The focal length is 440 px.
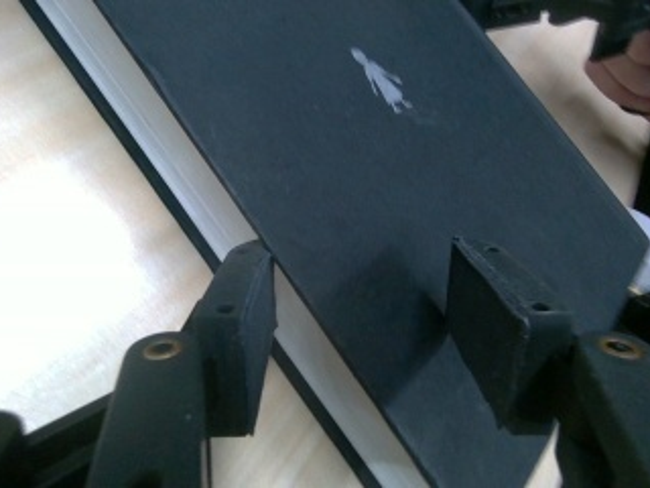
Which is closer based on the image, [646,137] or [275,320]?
[275,320]

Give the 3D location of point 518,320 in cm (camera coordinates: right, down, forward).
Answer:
(3.1, 1.2, 7.0)

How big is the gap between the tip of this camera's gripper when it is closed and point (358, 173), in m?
0.03

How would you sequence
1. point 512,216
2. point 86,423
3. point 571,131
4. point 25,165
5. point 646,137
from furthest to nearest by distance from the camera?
point 646,137 > point 571,131 > point 512,216 > point 25,165 > point 86,423

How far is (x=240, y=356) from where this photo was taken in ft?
0.22

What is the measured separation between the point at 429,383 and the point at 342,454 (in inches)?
1.74

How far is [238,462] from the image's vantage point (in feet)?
0.37

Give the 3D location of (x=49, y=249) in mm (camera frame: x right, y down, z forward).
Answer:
(-72, 1, 113)

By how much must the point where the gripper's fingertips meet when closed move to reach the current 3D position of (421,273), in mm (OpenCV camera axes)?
(17, 0, 0)

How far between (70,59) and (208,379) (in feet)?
0.38

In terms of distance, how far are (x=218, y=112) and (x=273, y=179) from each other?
20 mm

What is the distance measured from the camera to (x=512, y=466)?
0.10 m

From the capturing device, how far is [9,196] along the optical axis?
0.371ft

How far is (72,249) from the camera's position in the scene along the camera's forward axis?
0.12 meters

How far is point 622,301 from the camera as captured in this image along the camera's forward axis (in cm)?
16.2

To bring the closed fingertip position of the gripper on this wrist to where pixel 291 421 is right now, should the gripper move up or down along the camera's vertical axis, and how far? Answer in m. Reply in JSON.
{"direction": "down", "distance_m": 0.043}

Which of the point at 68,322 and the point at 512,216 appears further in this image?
the point at 512,216

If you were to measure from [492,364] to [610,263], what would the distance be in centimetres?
11.6

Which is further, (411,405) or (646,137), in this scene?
(646,137)

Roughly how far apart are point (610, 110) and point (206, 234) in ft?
1.02

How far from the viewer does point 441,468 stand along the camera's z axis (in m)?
0.10

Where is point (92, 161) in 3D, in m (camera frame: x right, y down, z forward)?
(-0.068, -0.024, 0.127)

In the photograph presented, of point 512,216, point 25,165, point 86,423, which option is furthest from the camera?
point 512,216

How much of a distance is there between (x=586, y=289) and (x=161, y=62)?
0.490 feet

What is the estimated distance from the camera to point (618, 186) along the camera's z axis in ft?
0.90

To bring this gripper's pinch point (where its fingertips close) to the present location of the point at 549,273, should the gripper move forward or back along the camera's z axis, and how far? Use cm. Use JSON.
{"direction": "forward", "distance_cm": 3.2}

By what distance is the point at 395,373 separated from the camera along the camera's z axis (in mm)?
97
